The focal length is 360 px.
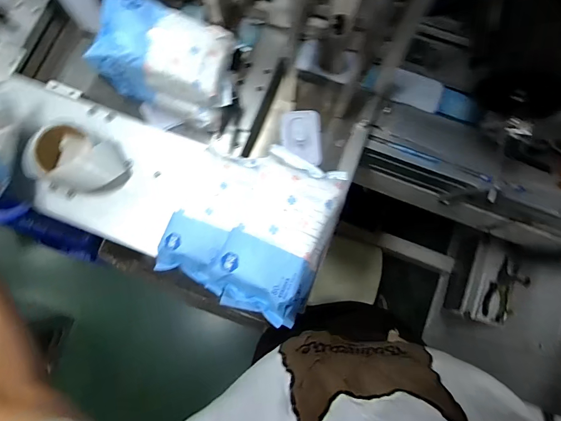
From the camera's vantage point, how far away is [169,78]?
46.8 centimetres

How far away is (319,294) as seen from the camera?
1220mm

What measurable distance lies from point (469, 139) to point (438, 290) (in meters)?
0.836

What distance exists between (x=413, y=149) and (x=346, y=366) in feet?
1.365

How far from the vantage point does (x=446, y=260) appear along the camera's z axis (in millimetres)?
1242

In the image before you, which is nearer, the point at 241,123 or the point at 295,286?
the point at 295,286

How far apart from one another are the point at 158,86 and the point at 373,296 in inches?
38.48

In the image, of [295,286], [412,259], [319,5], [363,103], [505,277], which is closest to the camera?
[295,286]

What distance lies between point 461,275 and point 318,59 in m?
0.792

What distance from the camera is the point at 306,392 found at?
28.7 centimetres

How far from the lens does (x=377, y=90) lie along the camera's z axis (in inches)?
22.73

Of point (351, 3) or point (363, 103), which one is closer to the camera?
point (351, 3)

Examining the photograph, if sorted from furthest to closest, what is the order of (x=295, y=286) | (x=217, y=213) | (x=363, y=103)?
(x=363, y=103)
(x=217, y=213)
(x=295, y=286)

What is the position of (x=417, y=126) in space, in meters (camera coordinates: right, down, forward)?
(0.230, -0.141, 0.614)

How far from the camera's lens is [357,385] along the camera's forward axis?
0.969 ft

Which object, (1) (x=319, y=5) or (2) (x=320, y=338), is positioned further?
(1) (x=319, y=5)

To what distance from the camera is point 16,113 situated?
20.03 inches

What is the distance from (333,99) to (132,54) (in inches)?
13.93

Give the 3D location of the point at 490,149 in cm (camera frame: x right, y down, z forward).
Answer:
(33.5, -9.7, 58.6)

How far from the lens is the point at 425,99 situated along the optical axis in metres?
0.622

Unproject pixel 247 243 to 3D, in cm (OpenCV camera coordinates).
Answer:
(-3.7, 3.6, 39.2)

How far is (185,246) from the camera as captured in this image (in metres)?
0.448

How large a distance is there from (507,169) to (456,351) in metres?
0.758
